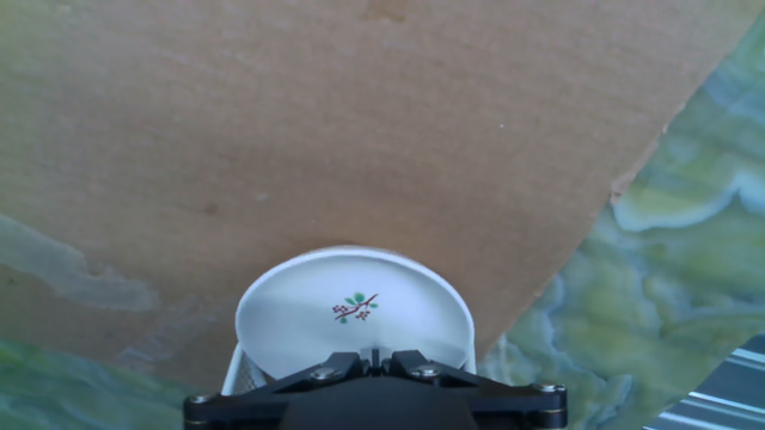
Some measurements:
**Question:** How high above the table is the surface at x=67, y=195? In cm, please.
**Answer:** Its height is 0.0 centimeters.

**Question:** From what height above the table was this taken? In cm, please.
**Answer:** It's 17.1 centimeters up.

